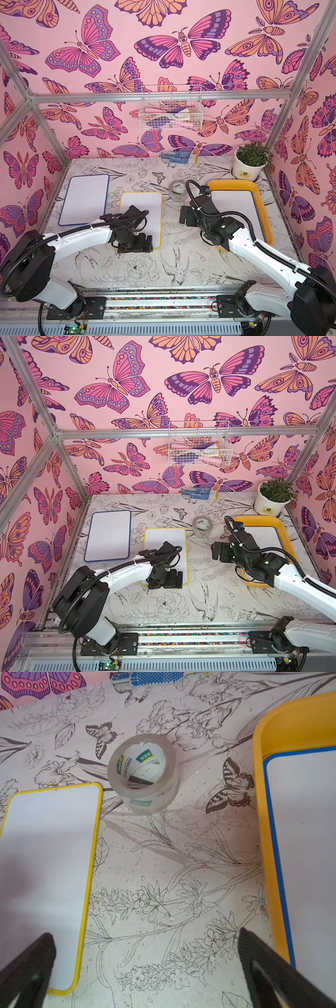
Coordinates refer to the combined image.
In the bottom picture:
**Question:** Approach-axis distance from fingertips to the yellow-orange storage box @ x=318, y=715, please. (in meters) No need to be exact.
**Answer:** 0.19

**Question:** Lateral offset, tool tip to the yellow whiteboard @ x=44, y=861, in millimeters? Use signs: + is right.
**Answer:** -175

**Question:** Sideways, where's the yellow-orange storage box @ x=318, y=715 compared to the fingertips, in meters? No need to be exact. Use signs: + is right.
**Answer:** +0.19

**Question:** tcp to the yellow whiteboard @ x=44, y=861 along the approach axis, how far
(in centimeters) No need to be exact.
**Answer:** 21

